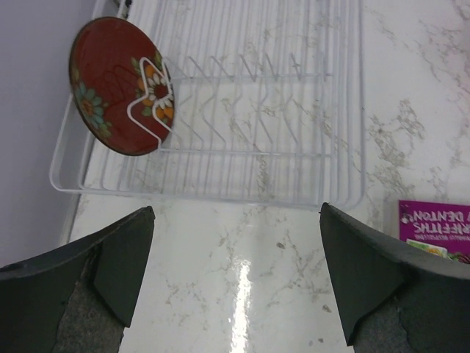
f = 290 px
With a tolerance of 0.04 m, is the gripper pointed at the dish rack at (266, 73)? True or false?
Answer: false
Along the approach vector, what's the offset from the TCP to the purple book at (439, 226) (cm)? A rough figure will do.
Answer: approximately 7 cm
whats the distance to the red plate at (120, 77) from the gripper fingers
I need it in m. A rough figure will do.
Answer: approximately 0.27 m
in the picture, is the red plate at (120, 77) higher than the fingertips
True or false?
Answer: true
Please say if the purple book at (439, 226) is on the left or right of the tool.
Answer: right
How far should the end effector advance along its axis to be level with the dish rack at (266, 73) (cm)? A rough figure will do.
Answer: approximately 30 cm
